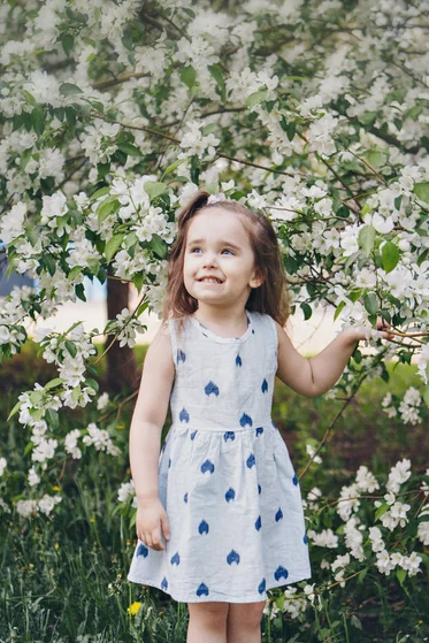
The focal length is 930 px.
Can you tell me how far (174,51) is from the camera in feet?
9.91

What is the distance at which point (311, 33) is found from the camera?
3.90 meters

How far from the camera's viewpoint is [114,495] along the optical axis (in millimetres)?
3933

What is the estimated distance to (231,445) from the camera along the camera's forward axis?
7.24 feet

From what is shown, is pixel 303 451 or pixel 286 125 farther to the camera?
pixel 303 451

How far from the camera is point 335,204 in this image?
8.32 feet

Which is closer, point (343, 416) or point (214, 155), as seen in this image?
point (214, 155)

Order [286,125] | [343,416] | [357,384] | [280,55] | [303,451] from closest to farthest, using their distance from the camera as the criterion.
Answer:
[286,125]
[357,384]
[280,55]
[303,451]
[343,416]

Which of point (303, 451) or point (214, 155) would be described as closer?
point (214, 155)

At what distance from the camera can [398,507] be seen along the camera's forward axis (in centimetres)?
276

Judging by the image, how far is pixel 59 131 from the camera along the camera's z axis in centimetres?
298

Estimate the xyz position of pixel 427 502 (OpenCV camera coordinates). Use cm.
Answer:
(76, 64, 330)

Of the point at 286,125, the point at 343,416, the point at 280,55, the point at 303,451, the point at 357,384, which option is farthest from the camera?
the point at 343,416

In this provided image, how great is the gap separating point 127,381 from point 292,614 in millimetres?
2253

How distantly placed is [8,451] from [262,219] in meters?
2.50

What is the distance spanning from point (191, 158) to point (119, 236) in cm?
51

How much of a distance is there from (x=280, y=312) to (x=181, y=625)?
963mm

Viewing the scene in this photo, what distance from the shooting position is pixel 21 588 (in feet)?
9.92

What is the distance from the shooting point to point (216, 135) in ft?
11.8

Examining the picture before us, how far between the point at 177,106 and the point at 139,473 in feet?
6.01

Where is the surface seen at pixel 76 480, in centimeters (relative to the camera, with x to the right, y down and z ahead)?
(-57, 65, 381)

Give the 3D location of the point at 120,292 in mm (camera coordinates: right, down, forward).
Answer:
(-540, -165, 5293)

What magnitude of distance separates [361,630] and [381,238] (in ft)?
5.11
